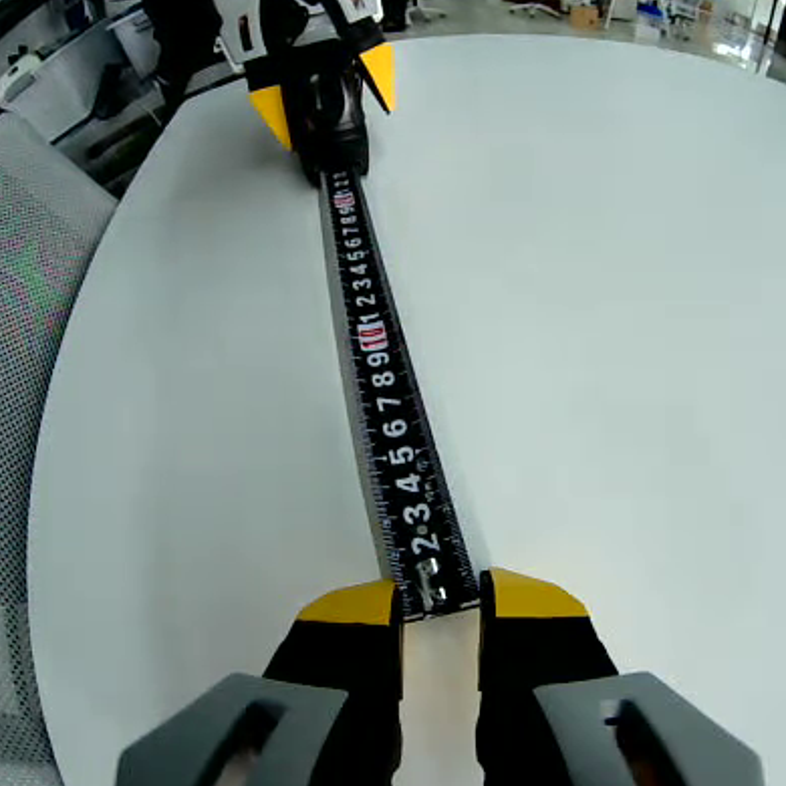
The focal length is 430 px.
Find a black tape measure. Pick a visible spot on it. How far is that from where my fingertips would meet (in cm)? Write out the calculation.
Where the fingertips would meet: pixel (455, 561), depth ≈ 12.5 cm
Black tape measure: pixel (420, 533), depth ≈ 11.7 cm
Forward = object depth − fingertip depth = 11.7 − 12.5 = -0.8 cm
Right of the fingertips ≈ -1.0 cm
Down from the fingertips ≈ -1.4 cm
Straight-line distance = √(forward² + right² + down²) = √((-0.8)² + (-1.0)² + (-1.4)²) = 1.9 cm
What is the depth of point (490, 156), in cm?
24.8
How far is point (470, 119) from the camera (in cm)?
28.0
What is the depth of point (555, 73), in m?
0.35
